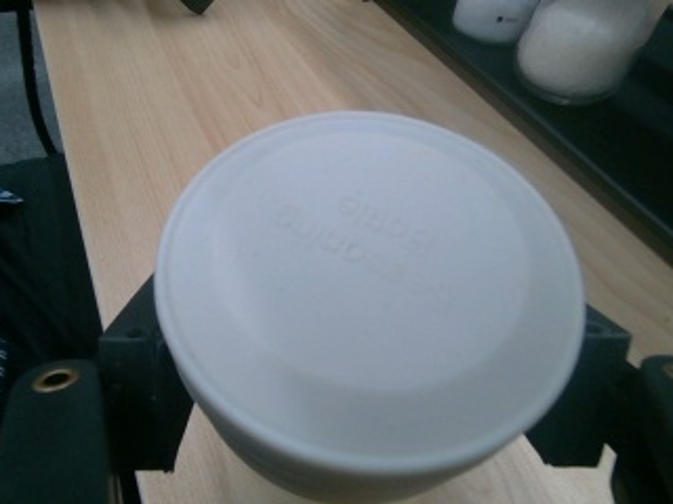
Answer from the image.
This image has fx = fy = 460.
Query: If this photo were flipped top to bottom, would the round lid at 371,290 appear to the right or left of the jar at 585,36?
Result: left
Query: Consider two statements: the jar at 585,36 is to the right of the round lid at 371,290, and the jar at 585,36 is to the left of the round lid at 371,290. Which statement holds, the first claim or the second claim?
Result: the first claim
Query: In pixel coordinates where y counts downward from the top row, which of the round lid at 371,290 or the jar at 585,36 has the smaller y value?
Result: the jar
